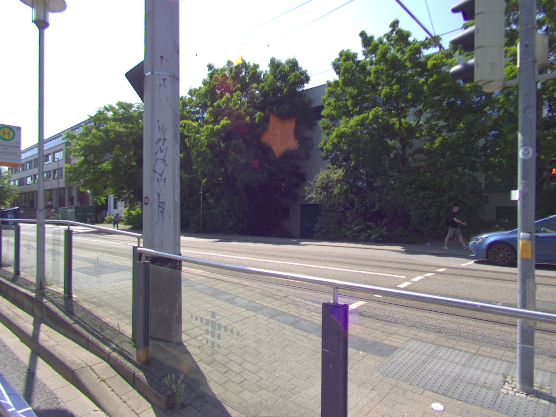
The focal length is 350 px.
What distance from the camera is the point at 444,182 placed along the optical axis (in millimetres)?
14261

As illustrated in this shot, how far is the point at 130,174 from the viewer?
2983 centimetres

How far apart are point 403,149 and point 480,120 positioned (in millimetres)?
4793

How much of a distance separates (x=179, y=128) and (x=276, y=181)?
69.8ft

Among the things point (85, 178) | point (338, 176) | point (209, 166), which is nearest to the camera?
point (338, 176)

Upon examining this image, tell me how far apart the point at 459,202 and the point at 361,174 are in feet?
15.7

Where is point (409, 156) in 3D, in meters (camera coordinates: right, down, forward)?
(6.92, -2.66, 18.34)

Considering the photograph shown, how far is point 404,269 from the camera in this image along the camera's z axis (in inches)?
321

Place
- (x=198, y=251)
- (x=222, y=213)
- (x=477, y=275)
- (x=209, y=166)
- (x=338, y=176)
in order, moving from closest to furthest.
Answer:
(x=477, y=275)
(x=198, y=251)
(x=338, y=176)
(x=209, y=166)
(x=222, y=213)

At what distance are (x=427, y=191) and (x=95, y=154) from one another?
98.0 ft

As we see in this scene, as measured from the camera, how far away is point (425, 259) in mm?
10994

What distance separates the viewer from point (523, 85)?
2.66 m

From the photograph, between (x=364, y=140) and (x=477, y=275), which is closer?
(x=477, y=275)

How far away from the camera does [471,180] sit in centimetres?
1471

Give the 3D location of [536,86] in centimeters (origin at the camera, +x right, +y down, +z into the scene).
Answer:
(190, -87, 258)

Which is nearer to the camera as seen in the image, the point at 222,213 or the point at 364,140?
the point at 364,140

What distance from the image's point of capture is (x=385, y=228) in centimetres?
1657

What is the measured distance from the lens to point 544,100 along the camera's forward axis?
262 cm

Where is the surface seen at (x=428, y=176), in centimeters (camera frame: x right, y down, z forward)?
(659, -135, 1532)

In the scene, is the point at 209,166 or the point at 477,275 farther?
the point at 209,166

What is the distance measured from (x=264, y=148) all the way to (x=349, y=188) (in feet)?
25.3

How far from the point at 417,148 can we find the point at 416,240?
18.1 ft

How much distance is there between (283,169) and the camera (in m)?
22.7
